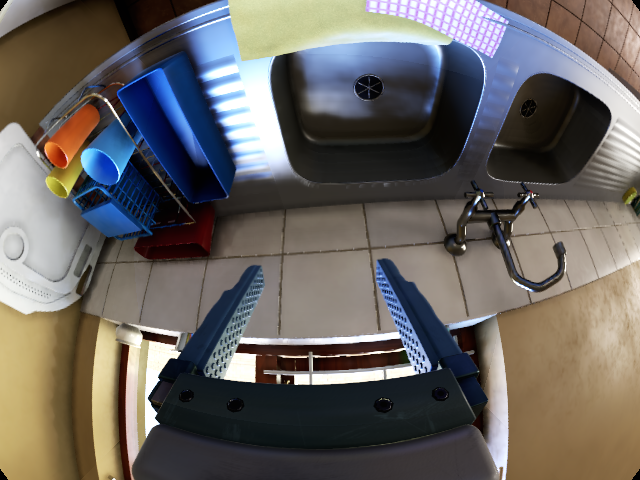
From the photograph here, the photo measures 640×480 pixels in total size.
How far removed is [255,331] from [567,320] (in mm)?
834

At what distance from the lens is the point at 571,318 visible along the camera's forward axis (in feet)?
1.211

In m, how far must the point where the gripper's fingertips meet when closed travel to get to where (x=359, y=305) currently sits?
0.346

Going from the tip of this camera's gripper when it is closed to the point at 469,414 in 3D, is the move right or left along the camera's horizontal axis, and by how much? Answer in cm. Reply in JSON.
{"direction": "right", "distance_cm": 3.6}

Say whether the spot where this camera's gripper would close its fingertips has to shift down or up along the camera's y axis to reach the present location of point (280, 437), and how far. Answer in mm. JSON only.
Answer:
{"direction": "down", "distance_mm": 20}

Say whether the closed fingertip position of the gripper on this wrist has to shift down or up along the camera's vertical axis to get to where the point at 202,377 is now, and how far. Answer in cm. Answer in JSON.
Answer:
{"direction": "down", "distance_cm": 1.7}

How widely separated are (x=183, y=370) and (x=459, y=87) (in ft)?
1.986

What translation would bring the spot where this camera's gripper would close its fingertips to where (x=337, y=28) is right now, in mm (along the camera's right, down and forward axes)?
(26, -331, 80)

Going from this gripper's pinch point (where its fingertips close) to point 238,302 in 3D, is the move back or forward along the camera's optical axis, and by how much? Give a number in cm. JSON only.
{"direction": "back", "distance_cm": 5.0}

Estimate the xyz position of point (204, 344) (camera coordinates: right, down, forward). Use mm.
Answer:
(-47, 43, 83)

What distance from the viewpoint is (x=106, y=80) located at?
24.2 cm

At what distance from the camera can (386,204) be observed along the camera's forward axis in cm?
60.8

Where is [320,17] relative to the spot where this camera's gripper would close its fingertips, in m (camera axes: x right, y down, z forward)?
(0.001, -0.340, 0.065)

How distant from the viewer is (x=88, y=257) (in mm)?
541

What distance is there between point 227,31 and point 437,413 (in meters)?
0.438

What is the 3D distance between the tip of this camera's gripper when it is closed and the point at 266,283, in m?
0.389

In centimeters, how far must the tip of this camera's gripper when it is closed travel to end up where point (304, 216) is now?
45.6

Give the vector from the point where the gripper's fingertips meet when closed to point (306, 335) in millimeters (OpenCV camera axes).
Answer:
(-27, 173, 294)

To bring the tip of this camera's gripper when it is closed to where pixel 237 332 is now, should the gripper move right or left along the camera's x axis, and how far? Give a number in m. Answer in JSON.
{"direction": "left", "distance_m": 0.041}

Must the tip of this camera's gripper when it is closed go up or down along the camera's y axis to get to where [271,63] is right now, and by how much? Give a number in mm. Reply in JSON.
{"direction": "up", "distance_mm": 303}
